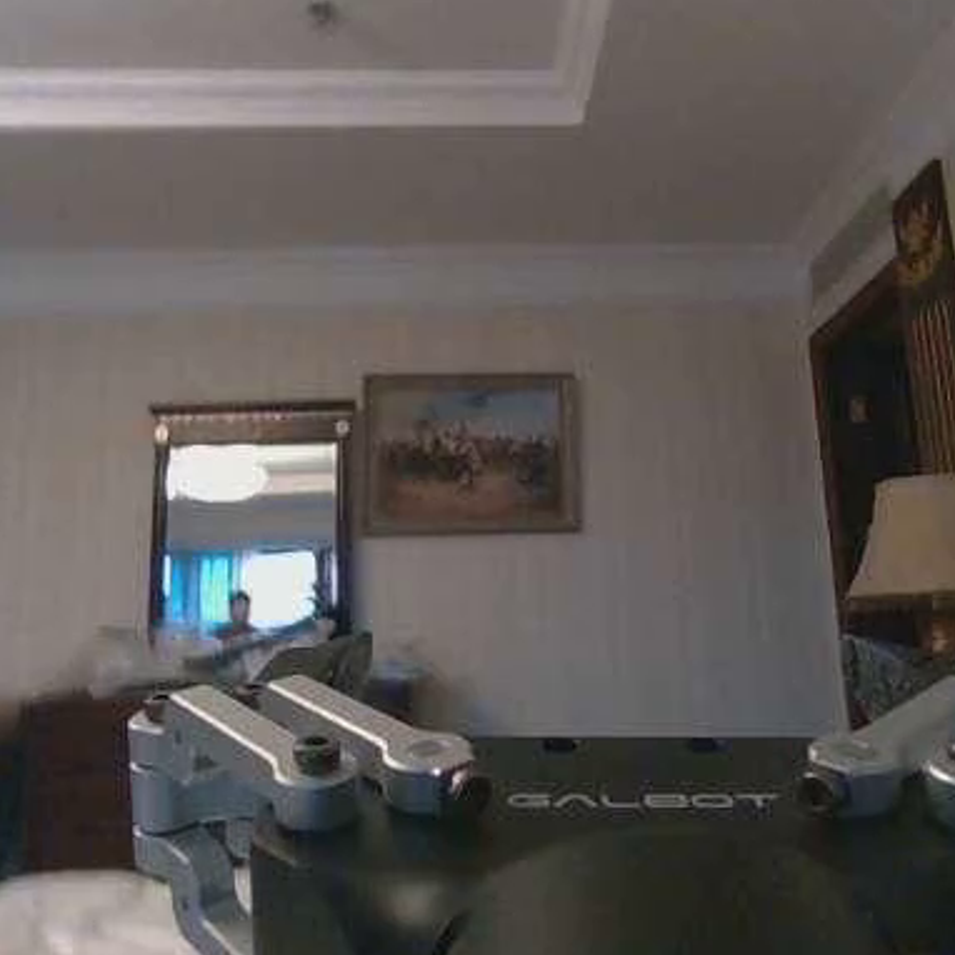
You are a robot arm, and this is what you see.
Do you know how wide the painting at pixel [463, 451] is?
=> Roughly 803 millimetres.
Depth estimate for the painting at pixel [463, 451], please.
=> About 3725 millimetres from the camera.
